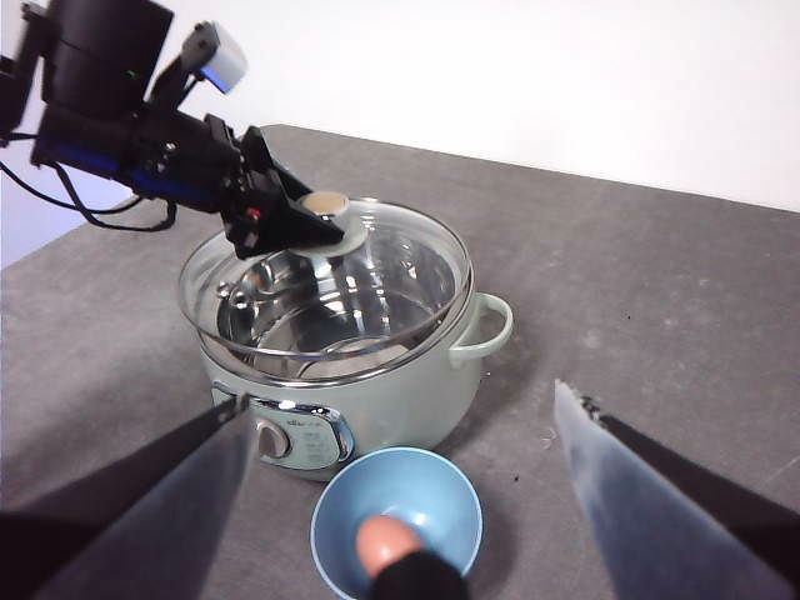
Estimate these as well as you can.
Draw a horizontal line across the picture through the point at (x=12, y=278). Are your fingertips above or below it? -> below
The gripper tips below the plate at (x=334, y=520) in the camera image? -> no
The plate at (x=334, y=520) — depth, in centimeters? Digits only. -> 41.6
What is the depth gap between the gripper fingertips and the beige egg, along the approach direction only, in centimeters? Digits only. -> 19.5
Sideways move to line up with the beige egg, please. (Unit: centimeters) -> left by 1.6
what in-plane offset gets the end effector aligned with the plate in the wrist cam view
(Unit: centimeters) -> left by 5.5, down by 23.1
